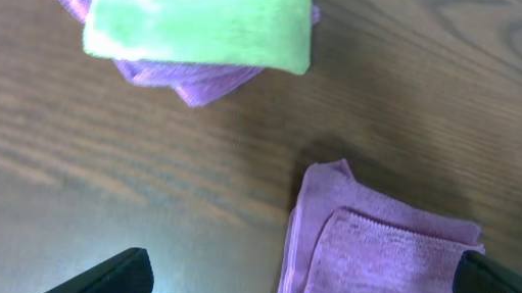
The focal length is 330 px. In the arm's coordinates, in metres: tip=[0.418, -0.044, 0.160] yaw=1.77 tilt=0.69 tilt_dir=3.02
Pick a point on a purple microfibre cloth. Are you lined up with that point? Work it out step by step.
Purple microfibre cloth: pixel (332, 190)
Spot straight below the gripper: (242, 231)
Error right in the picture ≈ 0.054 m
Error up in the picture ≈ 0.030 m
Picture right, in the arm's axes = (cos(yaw), sin(yaw)) = (cos(1.77), sin(1.77)) = (-0.198, 0.980)
Picture up, in the arm's axes = (-sin(yaw), cos(yaw)) = (-0.980, -0.198)
Move = error right * picture right + error up * picture up = 0.054 * (-0.198, 0.980) + 0.030 * (-0.980, -0.198) = (-0.040, 0.047) m
Target = tip + move = (0.418, -0.044) + (-0.040, 0.047) = (0.378, 0.003) m
Length of the move = sqrt((-0.040)^2 + 0.047^2) = 0.062 m
Lined up (within 0.02 m)? 0.062 >= 0.02, so no
